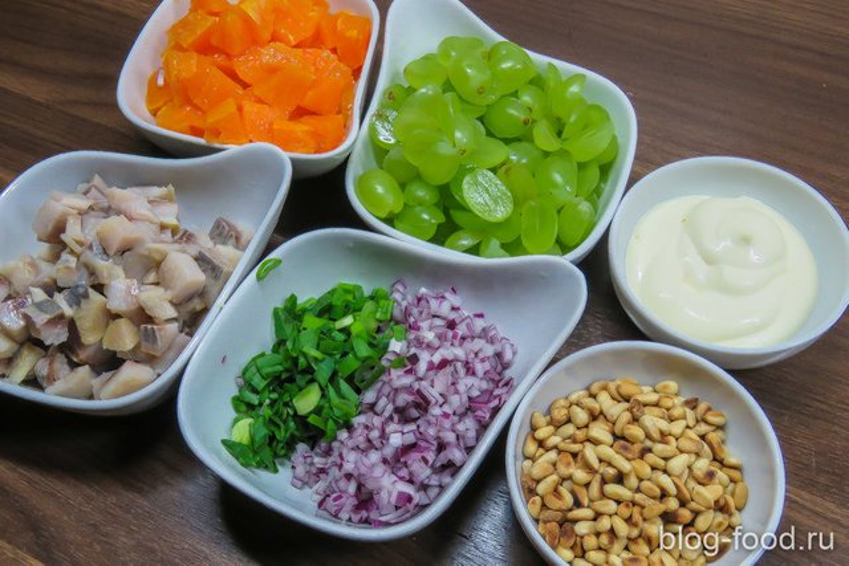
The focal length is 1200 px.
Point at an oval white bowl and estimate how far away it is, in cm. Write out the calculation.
Position in the image: (372, 261)
Opposite edges: (181, 416), (579, 273)
Apparent span = sqrt((579 - 181)^2 + (416 - 273)^2) = 423 px
Physical span ≈ 17.2 cm
Depth = focal length * physical span / apparent span = 1200 * 17.2 / 423 = 48.8 cm
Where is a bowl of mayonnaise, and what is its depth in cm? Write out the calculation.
Position in the image: (728, 260)
Opposite edges: (612, 231), (848, 289)
Apparent span = sqrt((848 - 612)^2 + (289 - 231)^2) = 243 px
Physical span ≈ 10.1 cm
Depth = focal length * physical span / apparent span = 1200 * 10.1 / 243 = 49.9 cm
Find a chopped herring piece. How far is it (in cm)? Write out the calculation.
Position in the image: (125, 381)
Opposite edges: (94, 395), (151, 369)
Apparent span = sqrt((151 - 94)^2 + (395 - 369)^2) = 63 px
Physical span ≈ 2.4 cm
Depth = focal length * physical span / apparent span = 1200 * 2.4 / 63 = 45.7 cm
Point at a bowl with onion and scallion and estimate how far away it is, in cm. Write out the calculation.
Position in the image: (369, 377)
Opposite edges: (190, 444), (584, 289)
Apparent span = sqrt((584 - 190)^2 + (444 - 289)^2) = 423 px
Physical span ≈ 16.7 cm
Depth = focal length * physical span / apparent span = 1200 * 16.7 / 423 = 47.4 cm
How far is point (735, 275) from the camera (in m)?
0.491
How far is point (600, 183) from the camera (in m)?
0.524
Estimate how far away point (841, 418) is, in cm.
49.4
